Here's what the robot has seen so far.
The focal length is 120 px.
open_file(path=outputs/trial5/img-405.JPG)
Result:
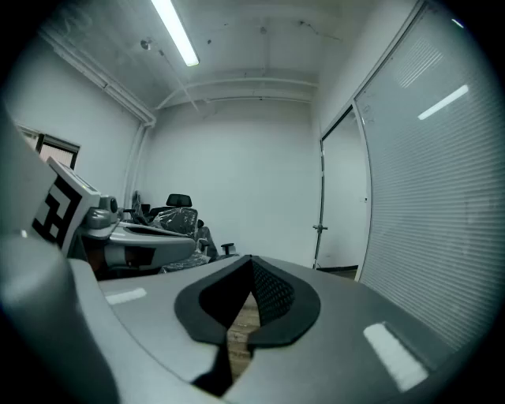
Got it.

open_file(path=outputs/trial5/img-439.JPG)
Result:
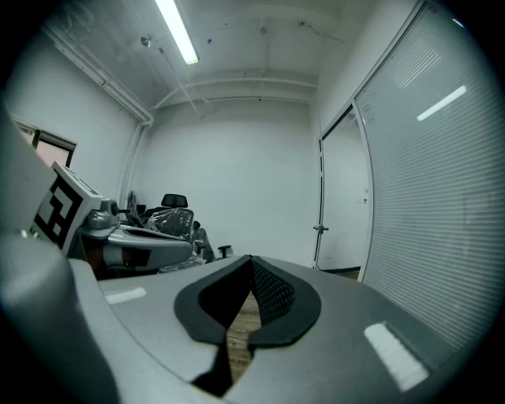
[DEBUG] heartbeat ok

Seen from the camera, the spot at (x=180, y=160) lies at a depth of 1.89 metres.
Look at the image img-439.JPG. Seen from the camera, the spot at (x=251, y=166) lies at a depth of 1.80 metres.
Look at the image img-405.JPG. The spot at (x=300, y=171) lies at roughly 1.75 metres from the camera.
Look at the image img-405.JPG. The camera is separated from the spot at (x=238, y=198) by 1.82 metres.
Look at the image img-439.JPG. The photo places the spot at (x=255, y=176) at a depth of 1.78 metres.
